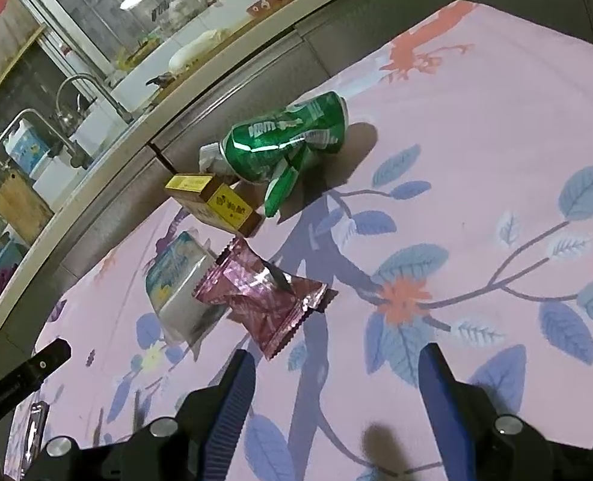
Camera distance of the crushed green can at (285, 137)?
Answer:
27.0 centimetres.
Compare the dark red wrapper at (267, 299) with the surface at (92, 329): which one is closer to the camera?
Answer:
The dark red wrapper at (267, 299).
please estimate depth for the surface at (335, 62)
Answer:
71.8 centimetres.
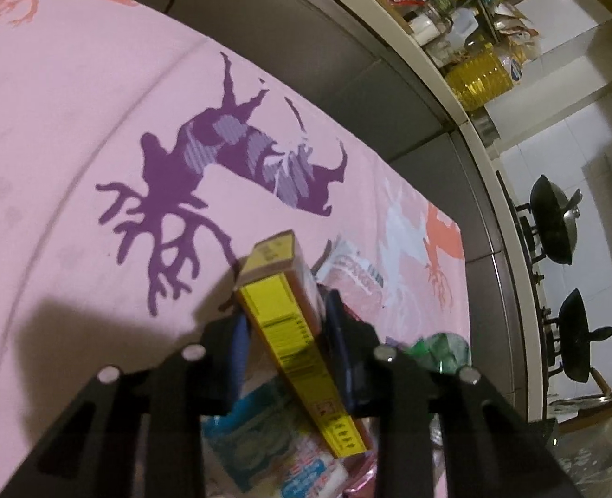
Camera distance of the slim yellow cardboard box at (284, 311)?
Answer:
10.4 centimetres.
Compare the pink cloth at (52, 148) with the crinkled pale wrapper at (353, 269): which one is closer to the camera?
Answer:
The pink cloth.
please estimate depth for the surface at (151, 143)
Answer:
14.9 centimetres.
